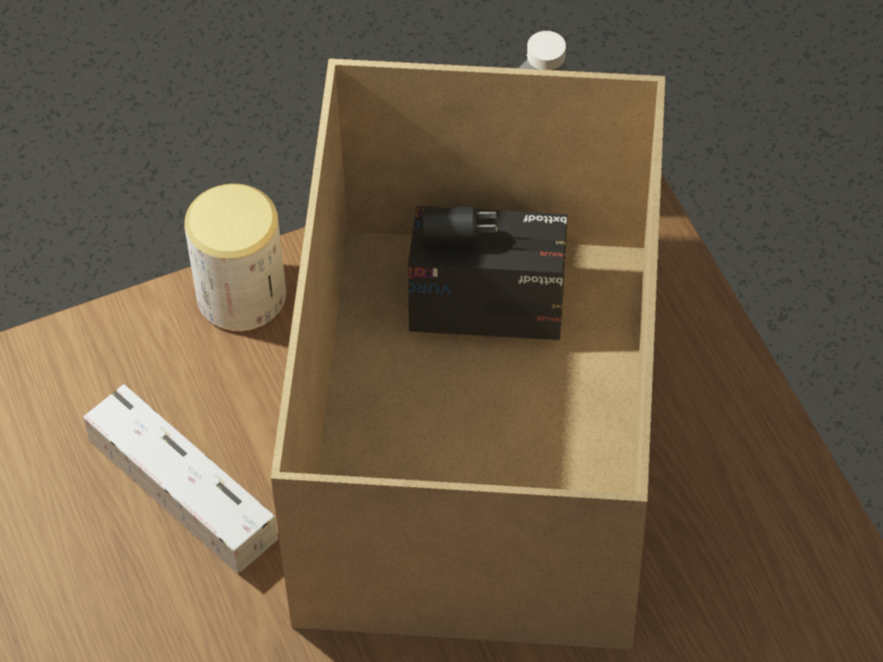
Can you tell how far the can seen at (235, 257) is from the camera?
202 cm
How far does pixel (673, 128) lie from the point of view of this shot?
312 cm
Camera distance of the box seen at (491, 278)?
204 cm
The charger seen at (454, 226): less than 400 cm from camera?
yes
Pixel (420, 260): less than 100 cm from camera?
no
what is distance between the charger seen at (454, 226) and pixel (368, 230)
15 cm
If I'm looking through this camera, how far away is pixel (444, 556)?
185 cm
